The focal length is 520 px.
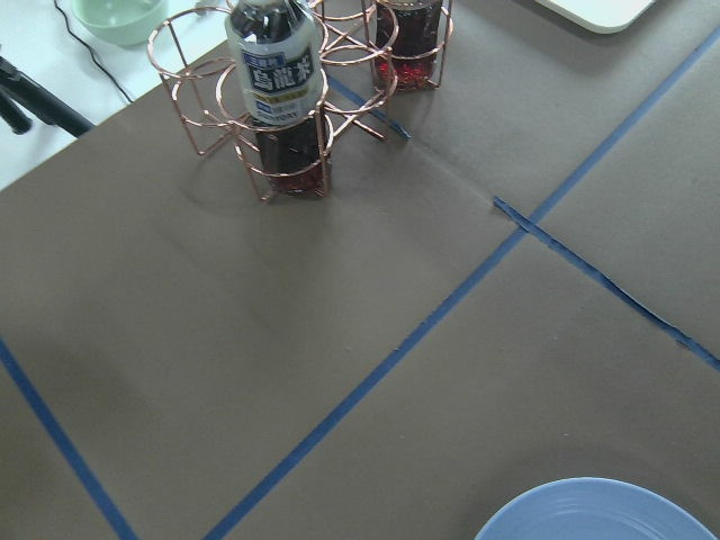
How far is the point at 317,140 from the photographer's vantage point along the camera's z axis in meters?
0.448

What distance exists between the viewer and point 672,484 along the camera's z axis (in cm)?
37.4

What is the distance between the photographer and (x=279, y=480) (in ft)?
1.262

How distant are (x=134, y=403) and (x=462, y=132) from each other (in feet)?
1.264

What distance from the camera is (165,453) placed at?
0.396 meters

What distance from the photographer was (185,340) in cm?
43.5

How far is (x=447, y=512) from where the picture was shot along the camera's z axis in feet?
1.221

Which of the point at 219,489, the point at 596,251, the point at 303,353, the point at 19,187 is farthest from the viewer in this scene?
the point at 19,187

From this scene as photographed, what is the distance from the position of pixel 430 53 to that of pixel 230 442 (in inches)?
15.70

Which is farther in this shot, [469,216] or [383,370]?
[469,216]

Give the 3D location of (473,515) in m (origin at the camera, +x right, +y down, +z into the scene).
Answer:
(0.080, 0.172, 0.371)

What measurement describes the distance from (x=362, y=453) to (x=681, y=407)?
0.801ft

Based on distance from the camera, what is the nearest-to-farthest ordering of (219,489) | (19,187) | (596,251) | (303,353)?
(219,489), (303,353), (596,251), (19,187)

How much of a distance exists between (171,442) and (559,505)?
0.932 feet

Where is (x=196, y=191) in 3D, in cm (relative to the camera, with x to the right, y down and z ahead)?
(-15.7, -7.8, 49.9)

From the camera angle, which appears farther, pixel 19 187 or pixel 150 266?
pixel 19 187

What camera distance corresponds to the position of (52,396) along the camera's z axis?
0.418 m

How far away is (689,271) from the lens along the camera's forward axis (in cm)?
44.5

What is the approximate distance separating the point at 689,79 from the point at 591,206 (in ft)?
0.657

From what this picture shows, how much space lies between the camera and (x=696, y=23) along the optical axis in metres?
0.572

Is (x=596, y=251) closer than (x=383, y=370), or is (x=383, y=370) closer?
(x=383, y=370)

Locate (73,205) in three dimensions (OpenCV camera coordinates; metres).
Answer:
(-0.273, -0.065, 0.497)

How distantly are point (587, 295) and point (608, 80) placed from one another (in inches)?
9.83
